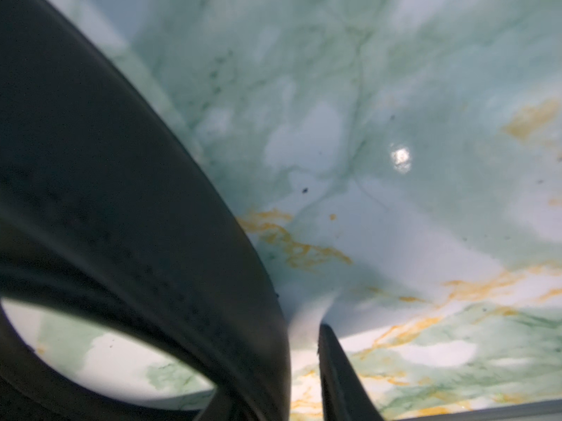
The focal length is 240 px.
Would you say the surface at (x=461, y=292) or the surface at (x=320, y=55) is farther from the camera? -> The surface at (x=461, y=292), I'd say.
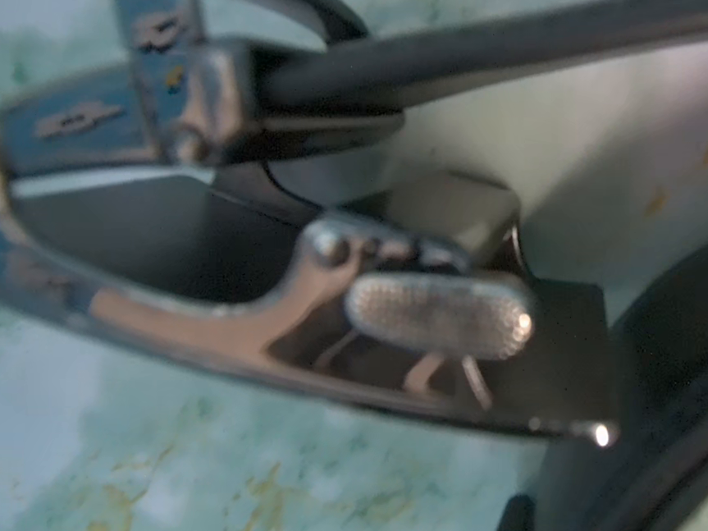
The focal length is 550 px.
Would you say the surface at (x=577, y=130) or the surface at (x=2, y=497) is farther from the camera? -> The surface at (x=2, y=497), I'd say.
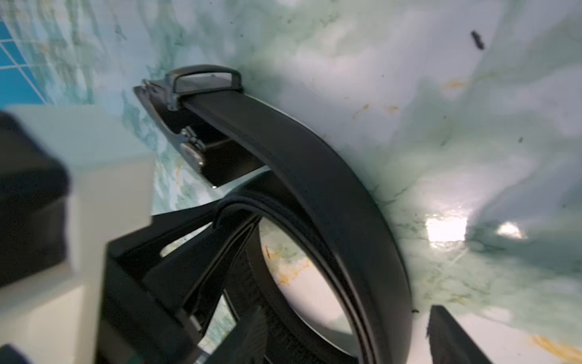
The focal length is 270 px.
Would you say the surface at (x=508, y=175) or the surface at (x=352, y=270) is farther from the camera? -> The surface at (x=352, y=270), I'd say.
